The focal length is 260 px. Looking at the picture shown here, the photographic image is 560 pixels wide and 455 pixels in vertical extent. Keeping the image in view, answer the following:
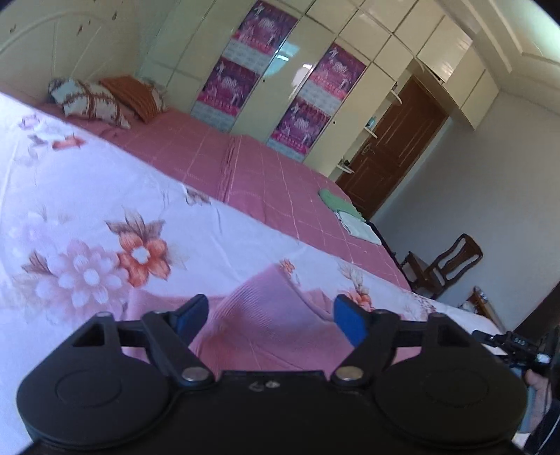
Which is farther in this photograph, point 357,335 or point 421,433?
point 357,335

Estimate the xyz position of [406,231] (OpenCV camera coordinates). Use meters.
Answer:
(1.663, -0.080, 2.974)

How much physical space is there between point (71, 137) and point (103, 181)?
9.6cm

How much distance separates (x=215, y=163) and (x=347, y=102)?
1.58 metres

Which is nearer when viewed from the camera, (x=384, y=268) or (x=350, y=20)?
(x=384, y=268)

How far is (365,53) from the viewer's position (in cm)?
179.9

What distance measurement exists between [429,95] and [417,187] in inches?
48.58

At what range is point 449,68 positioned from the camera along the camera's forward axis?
1828 mm

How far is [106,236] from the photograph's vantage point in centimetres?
20.1

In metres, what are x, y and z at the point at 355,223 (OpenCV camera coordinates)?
(0.460, -0.081, 1.422)

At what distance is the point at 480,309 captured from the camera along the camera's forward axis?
1.51 meters

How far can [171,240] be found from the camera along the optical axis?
0.25 meters

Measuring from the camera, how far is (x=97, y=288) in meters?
0.16

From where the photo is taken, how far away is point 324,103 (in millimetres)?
2100

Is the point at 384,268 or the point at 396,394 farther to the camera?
the point at 384,268

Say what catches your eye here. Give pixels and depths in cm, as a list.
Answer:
- pink checked bedspread (252, 171): 124.4 cm
- wooden chair (445, 265): 228.1 cm
- white floral sheet (105, 217): 21.4 cm
- brown door (395, 147): 288.1 cm

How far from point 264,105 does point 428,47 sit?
1807 millimetres

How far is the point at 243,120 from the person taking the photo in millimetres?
2110
